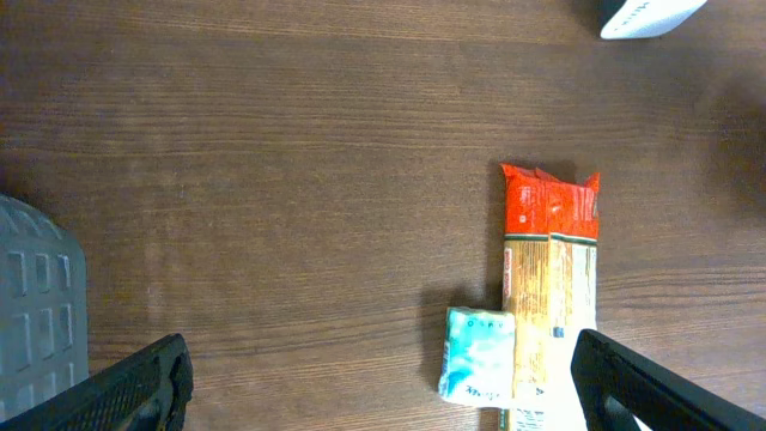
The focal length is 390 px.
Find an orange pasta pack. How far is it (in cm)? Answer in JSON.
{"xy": [552, 213], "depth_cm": 33.2}
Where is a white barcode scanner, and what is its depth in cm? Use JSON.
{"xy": [639, 18], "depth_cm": 37.1}
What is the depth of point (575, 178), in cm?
38.0
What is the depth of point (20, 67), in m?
0.303
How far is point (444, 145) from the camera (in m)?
0.359
